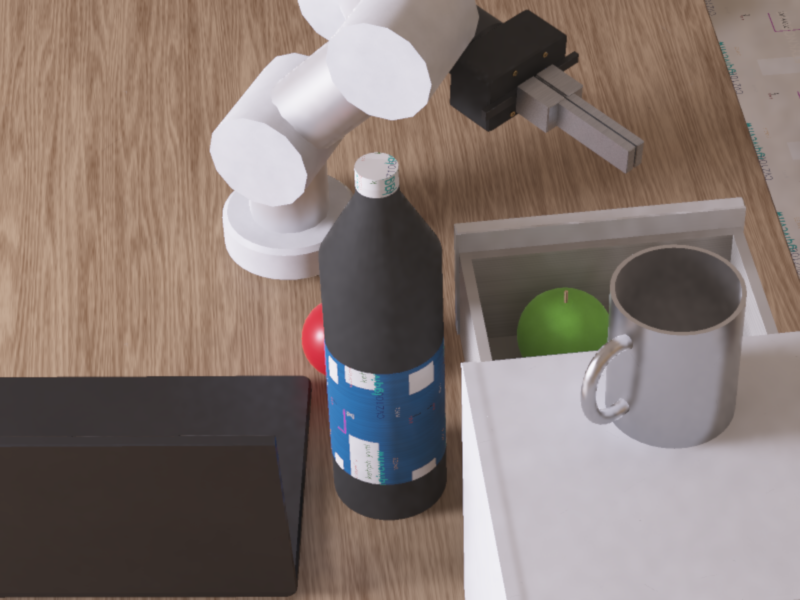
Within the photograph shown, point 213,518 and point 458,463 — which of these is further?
point 458,463

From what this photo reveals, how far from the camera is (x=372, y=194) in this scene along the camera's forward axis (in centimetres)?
153.2

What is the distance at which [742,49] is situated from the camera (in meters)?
3.178

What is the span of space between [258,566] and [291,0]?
78.5cm

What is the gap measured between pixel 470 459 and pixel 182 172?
0.629 meters

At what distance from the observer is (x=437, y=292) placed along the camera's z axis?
5.209 ft

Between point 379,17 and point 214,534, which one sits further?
point 379,17

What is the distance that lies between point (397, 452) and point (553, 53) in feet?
1.190

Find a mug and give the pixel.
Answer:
(669, 367)

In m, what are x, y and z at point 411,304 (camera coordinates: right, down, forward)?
(0.008, 0.003, 1.569)

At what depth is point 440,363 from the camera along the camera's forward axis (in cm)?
163.8

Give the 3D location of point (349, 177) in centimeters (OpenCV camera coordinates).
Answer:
(-4.6, -11.0, 202.0)

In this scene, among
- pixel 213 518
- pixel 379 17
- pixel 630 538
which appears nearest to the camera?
pixel 630 538

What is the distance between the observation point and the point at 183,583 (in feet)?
5.382

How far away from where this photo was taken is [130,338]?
6.136 ft

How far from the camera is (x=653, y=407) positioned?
4.626ft

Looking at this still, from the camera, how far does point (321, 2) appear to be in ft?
6.130

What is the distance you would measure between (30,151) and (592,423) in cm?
79.8
